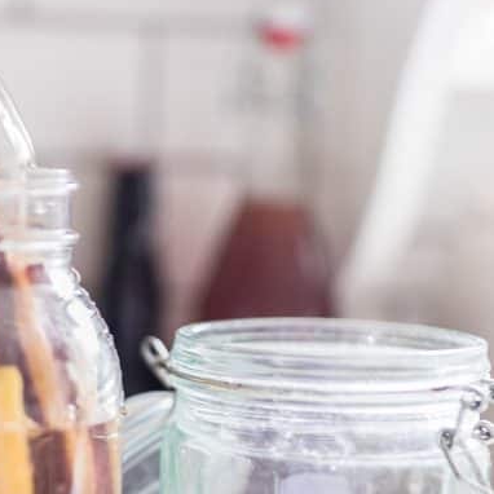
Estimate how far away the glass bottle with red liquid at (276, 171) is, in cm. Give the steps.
Edges: (276, 7), (286, 317)
Physical size ≈ 20.0 cm
Size in pixels = √((286 − 276)² + (317 − 7)²) = 310 px
Focal length ≈ 1460 px
Distance = focal length × physical size / size in pixels = 1460 × 20.0 / 310 = 94.2 cm
